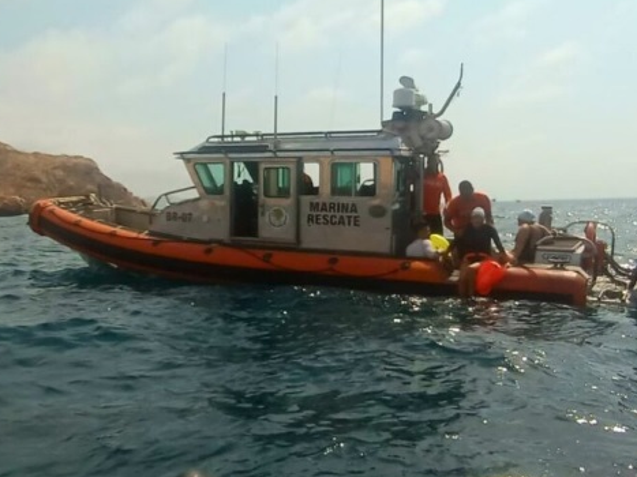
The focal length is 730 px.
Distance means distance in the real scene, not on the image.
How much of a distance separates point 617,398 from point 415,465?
7.83ft

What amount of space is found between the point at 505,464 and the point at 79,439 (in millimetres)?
2709

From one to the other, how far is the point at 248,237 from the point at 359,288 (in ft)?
7.36

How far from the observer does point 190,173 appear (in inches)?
481

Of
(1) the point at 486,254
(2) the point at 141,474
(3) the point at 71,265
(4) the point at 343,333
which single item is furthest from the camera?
(3) the point at 71,265

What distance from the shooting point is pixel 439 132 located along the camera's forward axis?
12.2 meters

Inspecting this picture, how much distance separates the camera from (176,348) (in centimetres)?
743

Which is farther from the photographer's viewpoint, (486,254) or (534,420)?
(486,254)

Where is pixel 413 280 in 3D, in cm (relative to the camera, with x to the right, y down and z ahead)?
(138, 60, 1054)

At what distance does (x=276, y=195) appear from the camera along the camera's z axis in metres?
11.7

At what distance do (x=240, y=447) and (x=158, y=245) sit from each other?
24.6 ft

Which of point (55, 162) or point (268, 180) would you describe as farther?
point (55, 162)

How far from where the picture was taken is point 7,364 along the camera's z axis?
672 centimetres

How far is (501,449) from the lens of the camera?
15.4 feet

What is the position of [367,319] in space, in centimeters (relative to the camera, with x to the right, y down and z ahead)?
(60, 99, 892)

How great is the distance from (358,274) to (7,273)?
707 centimetres

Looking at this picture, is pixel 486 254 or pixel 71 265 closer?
pixel 486 254

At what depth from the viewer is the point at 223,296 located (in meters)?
10.5

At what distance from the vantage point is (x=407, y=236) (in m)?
11.8

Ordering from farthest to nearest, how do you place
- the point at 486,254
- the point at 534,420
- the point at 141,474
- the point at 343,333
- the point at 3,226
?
the point at 3,226
the point at 486,254
the point at 343,333
the point at 534,420
the point at 141,474

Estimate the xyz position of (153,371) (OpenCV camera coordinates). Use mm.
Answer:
(-1462, 1180, 6519)

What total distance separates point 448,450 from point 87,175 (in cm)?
6359

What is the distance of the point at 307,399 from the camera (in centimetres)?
567
